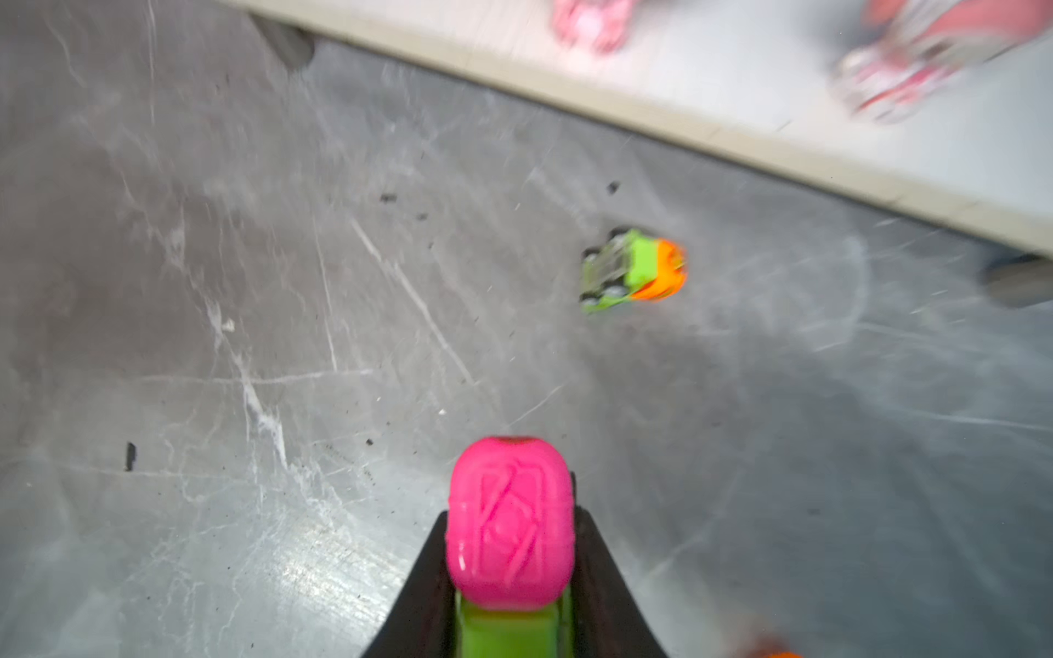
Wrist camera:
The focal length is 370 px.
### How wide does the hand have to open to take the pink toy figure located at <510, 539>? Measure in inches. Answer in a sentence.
The pink toy figure located at <510, 539> has a width of 1 inch.

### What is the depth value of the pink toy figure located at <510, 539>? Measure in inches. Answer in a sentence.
Relative to the camera, the pink toy figure located at <510, 539> sits at a depth of 3 inches.

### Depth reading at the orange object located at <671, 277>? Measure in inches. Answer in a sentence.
The orange object located at <671, 277> is at a depth of 7 inches.

